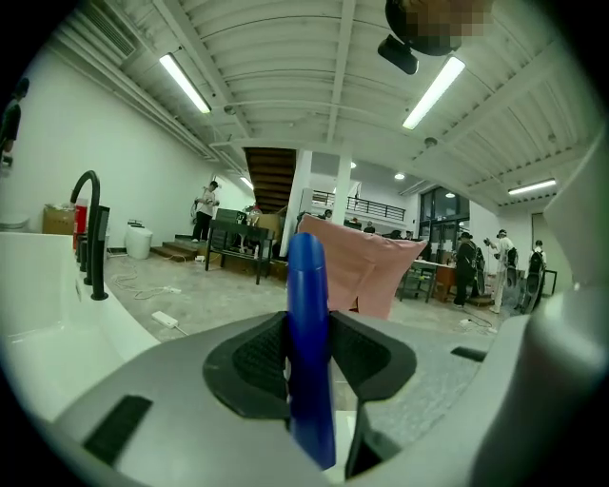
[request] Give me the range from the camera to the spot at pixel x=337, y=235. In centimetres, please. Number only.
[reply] 54.0
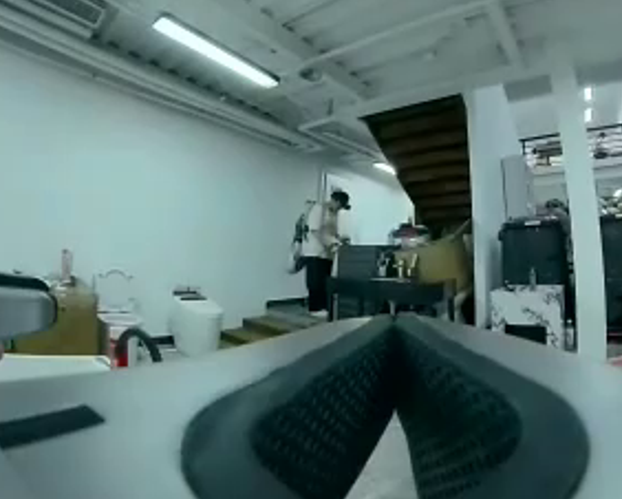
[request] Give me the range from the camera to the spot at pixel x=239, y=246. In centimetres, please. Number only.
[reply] 445.0
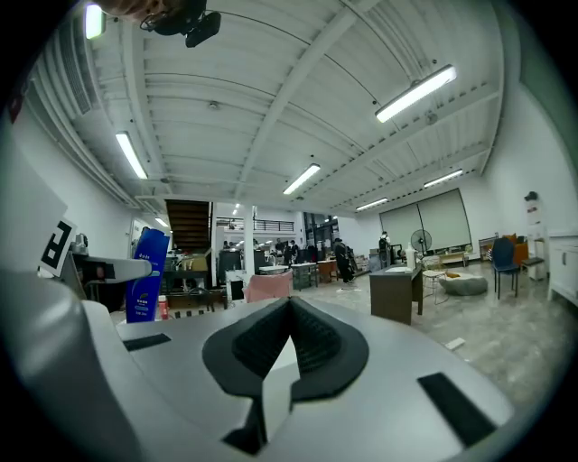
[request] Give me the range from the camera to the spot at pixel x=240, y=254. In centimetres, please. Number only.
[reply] 373.5
